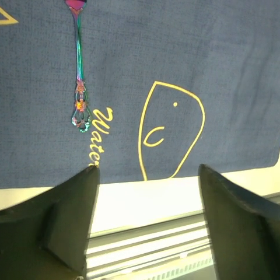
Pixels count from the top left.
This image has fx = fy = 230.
Question: my fingertips and the iridescent utensil near column 79, row 70: how far apart? Use centimeters.
Answer: 17.2 centimeters, roughly.

